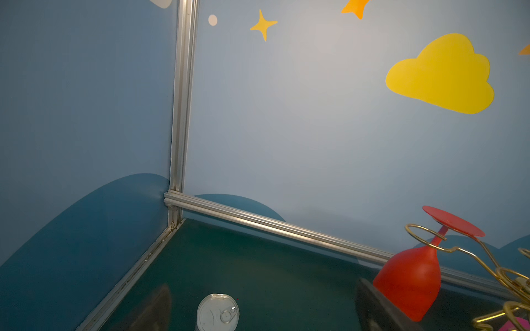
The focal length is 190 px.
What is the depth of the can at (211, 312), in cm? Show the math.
Physical size ~ 7.1 cm
Endpoints: (197, 312), (239, 312)
Size in the image = 239 - 197 = 42 px
Depth = focal length * physical size / size in the image = 190 * 7.1 / 42 = 32.1 cm
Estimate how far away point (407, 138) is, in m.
0.480
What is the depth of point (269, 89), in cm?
46.7
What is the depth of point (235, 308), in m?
0.330
